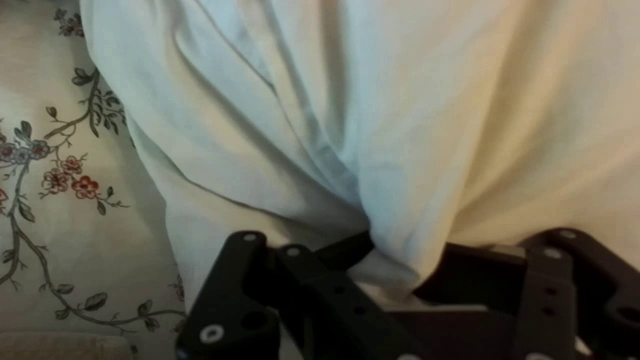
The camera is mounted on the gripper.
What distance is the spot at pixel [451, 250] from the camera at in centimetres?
12.0
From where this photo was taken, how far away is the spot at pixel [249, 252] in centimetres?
11.3
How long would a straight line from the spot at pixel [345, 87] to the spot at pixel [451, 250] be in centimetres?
6.3
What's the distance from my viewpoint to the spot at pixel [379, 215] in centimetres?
11.5
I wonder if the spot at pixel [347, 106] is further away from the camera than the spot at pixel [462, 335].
Yes
